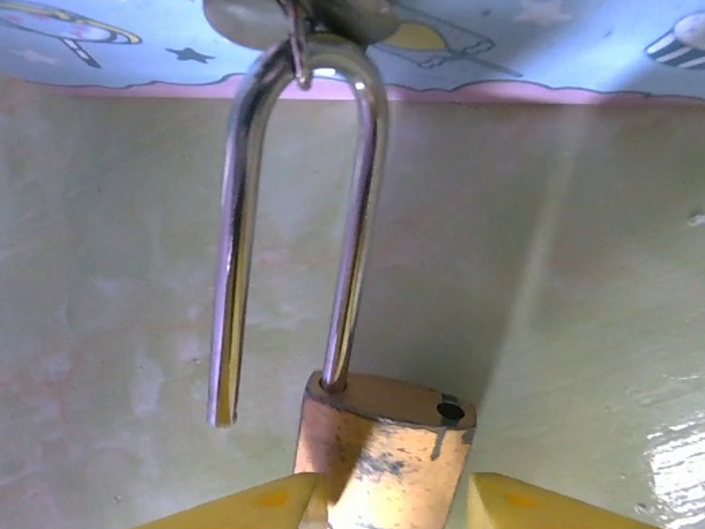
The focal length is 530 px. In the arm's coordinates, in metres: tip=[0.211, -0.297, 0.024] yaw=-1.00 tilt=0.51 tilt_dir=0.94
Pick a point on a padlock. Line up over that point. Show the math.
Padlock: pixel (386, 439)
Spot straight below the gripper: (395, 466)
Error right in the image ≈ 0.000 m
Error up in the image ≈ 0.007 m
Image right, in the arm's axes = (cos(yaw), sin(yaw)) = (cos(-1.00), sin(-1.00)) = (0.540, -0.841)
Image up, in the arm's axes = (-sin(yaw), cos(yaw)) = (0.841, 0.540)
Move = error right × image right + error up × image up = 0.000 × (0.540, -0.841) + 0.007 × (0.841, 0.540) = (0.006, 0.004) m
Target = tip + move = (0.211, -0.297) + (0.006, 0.004) = (0.217, -0.293) m
Distance to move = √(0.006² + 0.004²) = 0.007 m
Lined up to begin with (within 0.02 m)? 0.007 < 0.02, so yes
